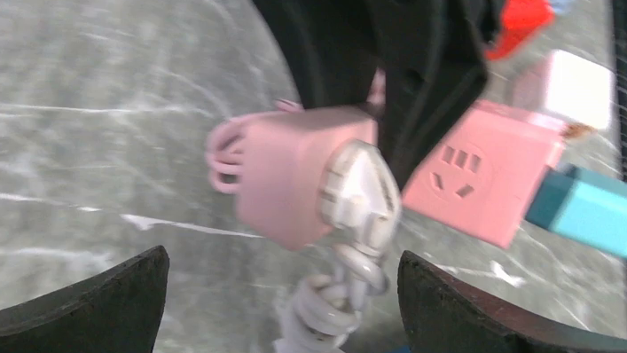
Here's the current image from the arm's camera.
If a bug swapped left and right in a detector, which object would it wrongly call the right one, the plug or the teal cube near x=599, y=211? the plug
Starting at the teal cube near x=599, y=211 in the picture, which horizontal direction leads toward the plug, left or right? left
